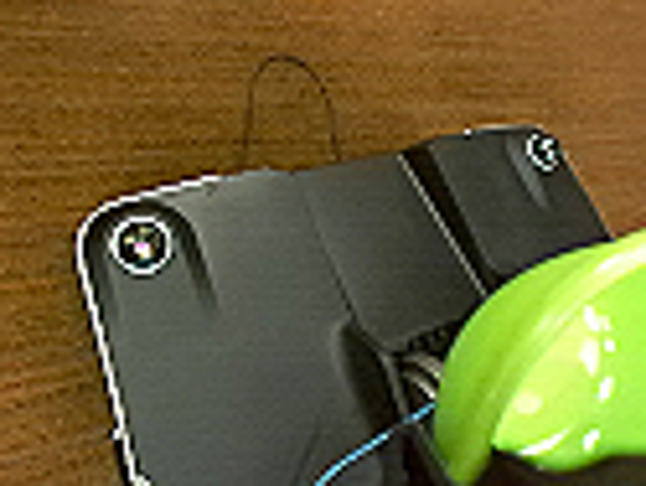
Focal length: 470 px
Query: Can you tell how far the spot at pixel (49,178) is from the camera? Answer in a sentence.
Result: The depth is 686 mm.
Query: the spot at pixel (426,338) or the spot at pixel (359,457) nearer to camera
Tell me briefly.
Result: The spot at pixel (359,457), it seems.
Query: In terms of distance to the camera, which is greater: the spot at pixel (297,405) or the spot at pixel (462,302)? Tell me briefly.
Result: The spot at pixel (462,302), I'd say.
